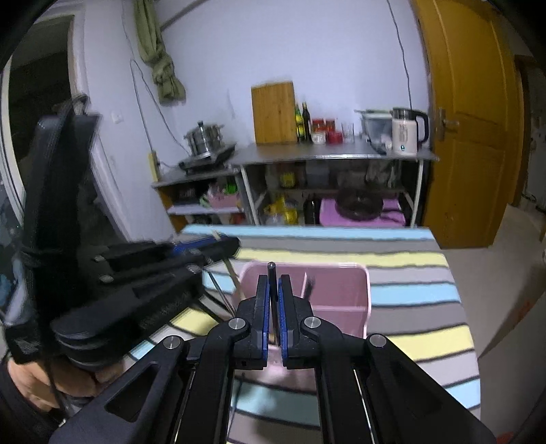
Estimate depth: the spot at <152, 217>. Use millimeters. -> about 1392 millimeters
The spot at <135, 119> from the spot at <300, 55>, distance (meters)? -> about 1.210 meters
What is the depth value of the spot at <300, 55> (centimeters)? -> about 102.9 centimeters
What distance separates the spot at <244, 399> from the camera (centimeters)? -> about 22.0 centimeters
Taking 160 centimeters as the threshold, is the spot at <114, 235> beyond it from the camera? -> yes
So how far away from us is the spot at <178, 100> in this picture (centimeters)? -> about 140.2 centimeters
